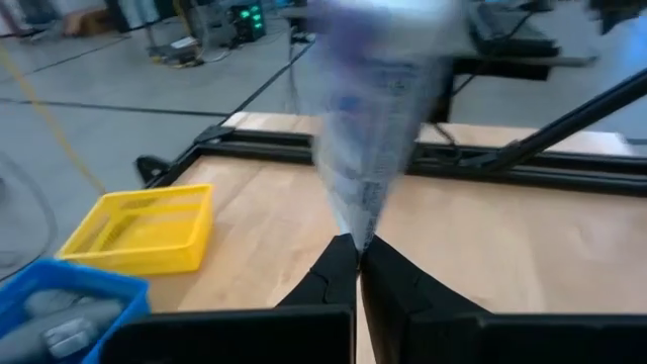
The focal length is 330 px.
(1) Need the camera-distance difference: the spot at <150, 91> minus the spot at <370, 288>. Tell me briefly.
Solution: by 11.0 ft
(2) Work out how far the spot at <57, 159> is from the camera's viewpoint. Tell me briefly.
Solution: Its depth is about 8.0 ft.
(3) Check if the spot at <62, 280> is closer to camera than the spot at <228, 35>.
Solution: yes
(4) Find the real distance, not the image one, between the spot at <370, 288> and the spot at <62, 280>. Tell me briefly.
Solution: roughly 1.3 ft
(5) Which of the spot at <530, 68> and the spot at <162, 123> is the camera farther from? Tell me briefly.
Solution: Probably the spot at <162, 123>.
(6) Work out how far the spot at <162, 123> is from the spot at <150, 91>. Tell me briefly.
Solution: Approximately 3.0 ft.
